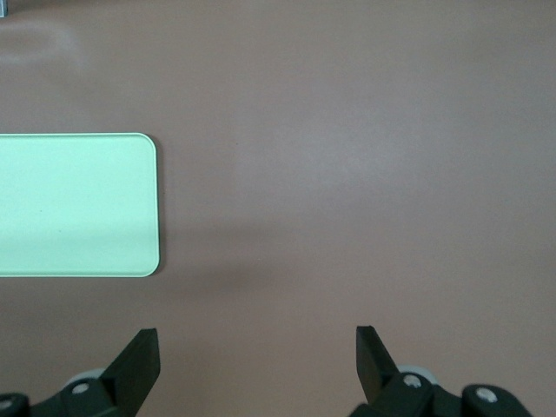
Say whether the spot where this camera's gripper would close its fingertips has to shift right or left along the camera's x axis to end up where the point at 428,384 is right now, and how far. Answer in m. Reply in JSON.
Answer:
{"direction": "right", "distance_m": 0.056}

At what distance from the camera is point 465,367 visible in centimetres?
63.0

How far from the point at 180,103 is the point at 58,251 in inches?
14.16

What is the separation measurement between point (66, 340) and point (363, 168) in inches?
25.73

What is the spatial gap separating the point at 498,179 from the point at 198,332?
0.623 metres

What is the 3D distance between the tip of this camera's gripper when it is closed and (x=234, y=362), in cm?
53.7

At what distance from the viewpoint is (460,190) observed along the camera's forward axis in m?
0.608

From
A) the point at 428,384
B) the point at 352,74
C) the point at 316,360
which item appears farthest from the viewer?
the point at 316,360

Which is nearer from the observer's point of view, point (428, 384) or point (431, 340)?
point (428, 384)

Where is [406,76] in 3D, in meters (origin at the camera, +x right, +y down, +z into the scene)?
(0.224, -0.239, 0.595)

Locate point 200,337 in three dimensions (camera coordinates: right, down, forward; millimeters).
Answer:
(-152, 243, 639)

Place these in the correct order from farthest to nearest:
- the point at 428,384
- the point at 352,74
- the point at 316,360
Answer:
the point at 316,360 > the point at 352,74 > the point at 428,384

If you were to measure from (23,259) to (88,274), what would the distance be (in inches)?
4.91

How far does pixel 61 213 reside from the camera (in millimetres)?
621

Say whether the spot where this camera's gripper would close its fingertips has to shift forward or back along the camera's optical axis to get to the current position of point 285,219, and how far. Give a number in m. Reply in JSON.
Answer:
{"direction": "forward", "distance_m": 0.455}

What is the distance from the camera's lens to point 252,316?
24.95 inches

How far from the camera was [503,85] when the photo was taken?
0.592 meters

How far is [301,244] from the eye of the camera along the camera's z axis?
622 mm

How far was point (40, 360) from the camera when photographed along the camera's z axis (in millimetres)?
649

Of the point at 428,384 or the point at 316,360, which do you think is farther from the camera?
the point at 316,360

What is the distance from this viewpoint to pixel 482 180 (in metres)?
0.605

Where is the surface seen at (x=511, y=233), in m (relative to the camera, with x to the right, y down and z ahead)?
(0.424, 0.043, 0.611)

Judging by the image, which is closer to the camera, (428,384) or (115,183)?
(428,384)

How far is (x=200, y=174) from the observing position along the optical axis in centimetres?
61.7

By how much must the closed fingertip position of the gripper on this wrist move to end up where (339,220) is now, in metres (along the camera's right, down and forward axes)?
(0.119, -0.041, 0.453)

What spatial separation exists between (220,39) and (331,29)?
0.199 metres

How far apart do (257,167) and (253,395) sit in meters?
0.438
